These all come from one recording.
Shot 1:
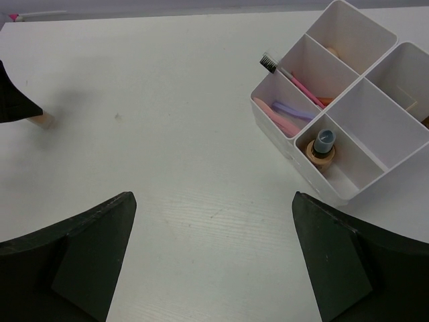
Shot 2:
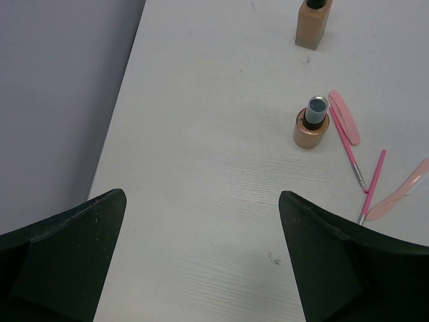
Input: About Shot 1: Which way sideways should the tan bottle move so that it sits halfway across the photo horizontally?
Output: left
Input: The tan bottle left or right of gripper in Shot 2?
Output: right
